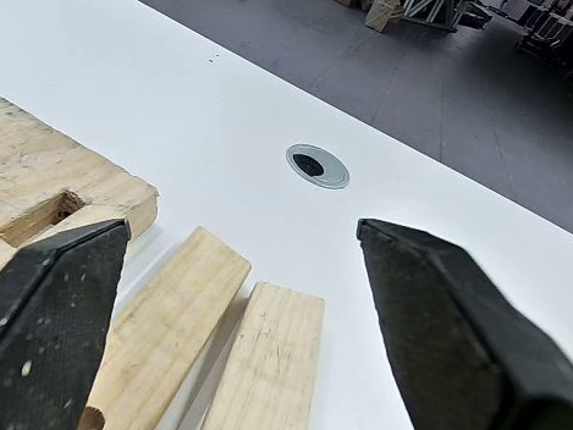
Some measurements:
> Report the depth value at pixel [122, 414].
11.8 centimetres
> What's the range from the camera to pixel [568, 279]?
34.7 centimetres
> What's the depth of pixel [31, 211] in this frame?
15.1 centimetres
> What's the range from the camera to pixel [31, 175]?
16.3 centimetres
> Depth difference? pixel [321, 307] vs. pixel [401, 385].
10.1 centimetres
> Distance between pixel [31, 175] and pixel [122, 414] please
11.6 centimetres
> Guess how far pixel [14, 143] is from the lens.
17.1 centimetres
> Compute the norm of the vector from pixel [321, 307] to pixel [568, 279].
27.6 centimetres
